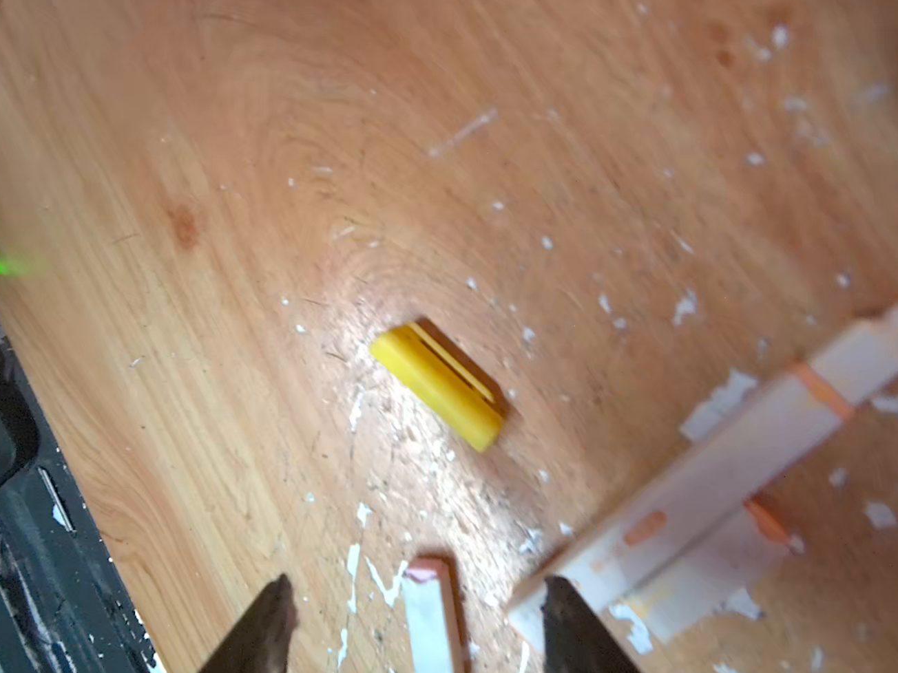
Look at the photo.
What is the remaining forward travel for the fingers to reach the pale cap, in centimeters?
2.3
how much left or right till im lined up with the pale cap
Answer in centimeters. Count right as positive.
+0.7
